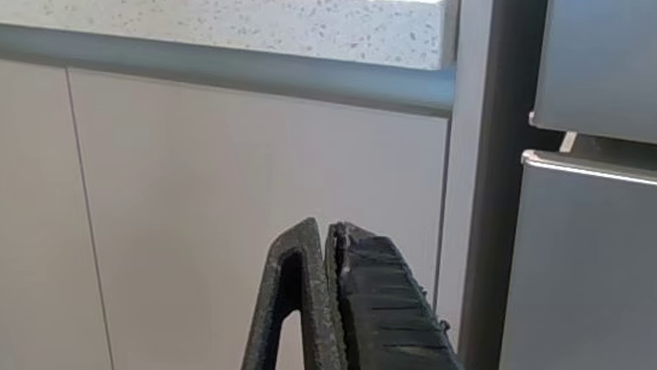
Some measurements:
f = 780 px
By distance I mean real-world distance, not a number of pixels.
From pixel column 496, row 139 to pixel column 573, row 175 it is 11.2 centimetres.
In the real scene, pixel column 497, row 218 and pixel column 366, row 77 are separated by 12.3 centimetres, point to point.
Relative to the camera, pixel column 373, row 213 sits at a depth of 52.7 centimetres.
